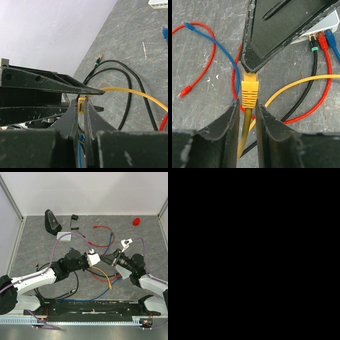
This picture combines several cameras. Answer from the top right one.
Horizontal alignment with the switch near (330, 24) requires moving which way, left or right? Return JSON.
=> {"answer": "right"}
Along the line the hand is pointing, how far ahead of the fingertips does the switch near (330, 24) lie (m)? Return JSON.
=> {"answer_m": 0.183}
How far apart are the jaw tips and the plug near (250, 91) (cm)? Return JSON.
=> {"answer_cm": 3.5}
